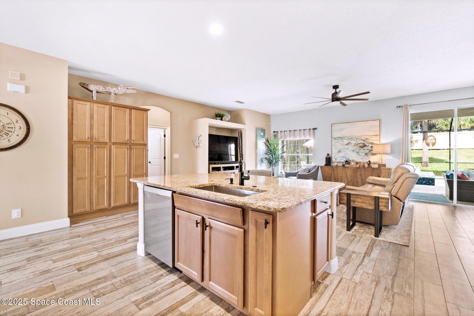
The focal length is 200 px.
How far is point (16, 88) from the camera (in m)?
2.92
